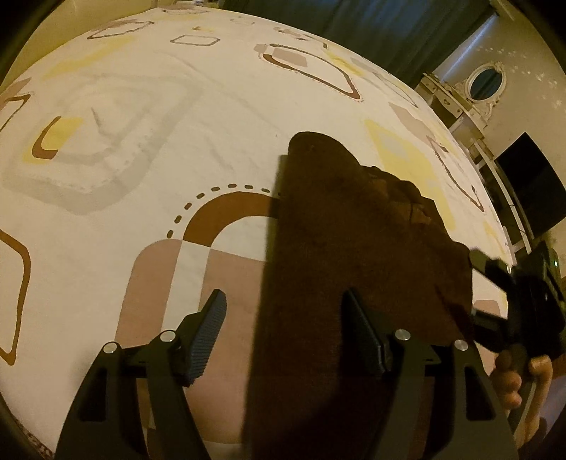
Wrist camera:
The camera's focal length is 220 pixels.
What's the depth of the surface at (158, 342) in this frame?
The surface at (158, 342) sits about 68 mm away.

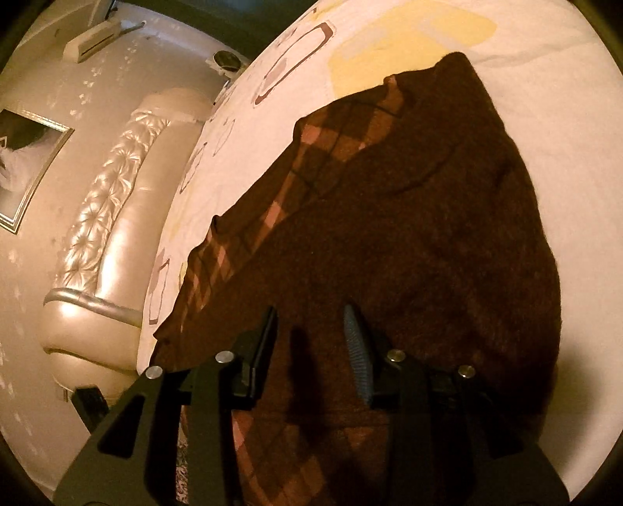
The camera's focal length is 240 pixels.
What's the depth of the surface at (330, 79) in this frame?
The surface at (330, 79) sits about 225 mm away.

